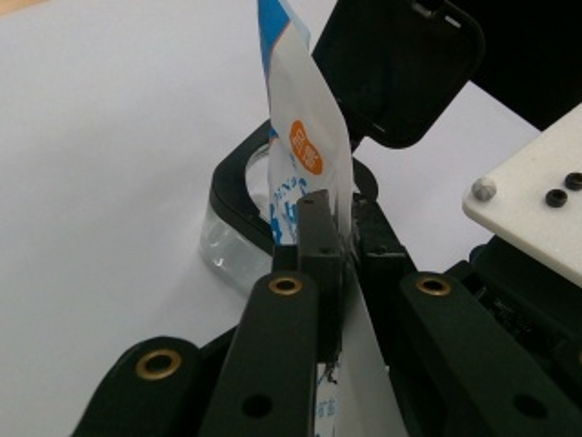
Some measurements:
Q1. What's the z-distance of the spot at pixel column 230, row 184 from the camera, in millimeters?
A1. 188 mm.

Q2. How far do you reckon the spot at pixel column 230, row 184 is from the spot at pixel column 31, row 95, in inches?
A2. 7.5 in.

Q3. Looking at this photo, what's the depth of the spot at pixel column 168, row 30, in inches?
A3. 13.8 in.

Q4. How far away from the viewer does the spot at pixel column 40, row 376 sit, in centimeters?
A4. 19.8 cm.

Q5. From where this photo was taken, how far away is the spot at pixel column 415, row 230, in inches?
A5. 12.4 in.

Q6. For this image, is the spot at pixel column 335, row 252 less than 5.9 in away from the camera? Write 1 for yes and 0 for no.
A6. 1

